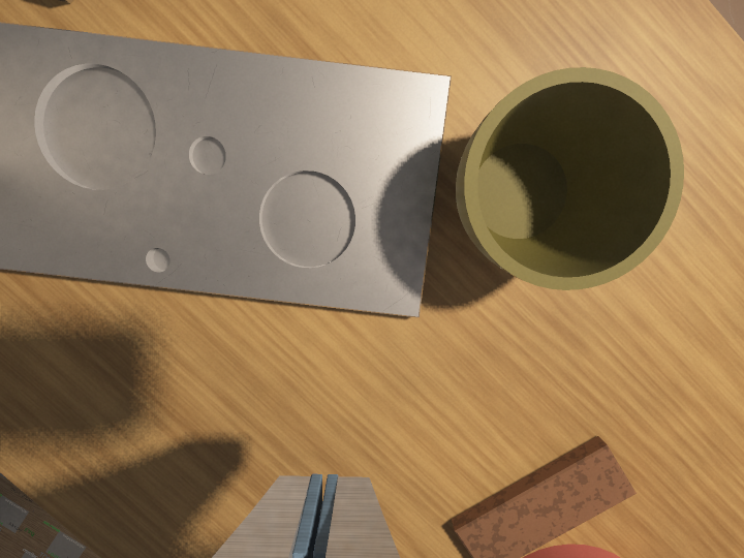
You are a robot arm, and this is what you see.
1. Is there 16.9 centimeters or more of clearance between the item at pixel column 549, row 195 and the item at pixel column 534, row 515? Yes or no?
no
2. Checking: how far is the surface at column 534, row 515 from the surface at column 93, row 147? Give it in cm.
21.9 centimeters
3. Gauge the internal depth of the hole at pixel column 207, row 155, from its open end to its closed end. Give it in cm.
0.3 centimeters
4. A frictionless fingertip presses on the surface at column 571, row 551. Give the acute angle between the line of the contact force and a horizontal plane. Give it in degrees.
0 deg
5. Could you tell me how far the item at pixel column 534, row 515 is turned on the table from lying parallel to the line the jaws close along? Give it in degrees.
33 deg
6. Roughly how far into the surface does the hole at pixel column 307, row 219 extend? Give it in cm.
0.4 centimeters
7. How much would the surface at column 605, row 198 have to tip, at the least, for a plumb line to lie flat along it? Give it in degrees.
13 deg
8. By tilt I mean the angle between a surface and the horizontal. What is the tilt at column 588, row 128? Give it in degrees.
79 deg
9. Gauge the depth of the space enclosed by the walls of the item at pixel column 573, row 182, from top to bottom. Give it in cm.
4.5 centimeters
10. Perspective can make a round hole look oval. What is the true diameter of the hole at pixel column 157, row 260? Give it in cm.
0.9 centimeters
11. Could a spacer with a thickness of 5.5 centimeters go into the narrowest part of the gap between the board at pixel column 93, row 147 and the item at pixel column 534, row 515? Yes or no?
yes
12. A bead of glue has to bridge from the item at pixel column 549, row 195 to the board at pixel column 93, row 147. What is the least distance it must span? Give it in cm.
0.8 centimeters
